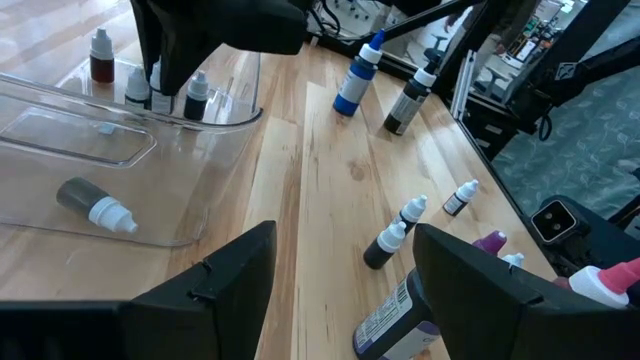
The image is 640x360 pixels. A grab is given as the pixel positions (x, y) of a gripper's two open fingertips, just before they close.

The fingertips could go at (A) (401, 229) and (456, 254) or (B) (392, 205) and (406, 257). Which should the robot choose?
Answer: B

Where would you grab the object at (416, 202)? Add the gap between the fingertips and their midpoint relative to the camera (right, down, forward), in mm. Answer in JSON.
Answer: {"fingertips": [[380, 213], [414, 247]], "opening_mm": 37, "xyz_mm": [59, 37, 255]}

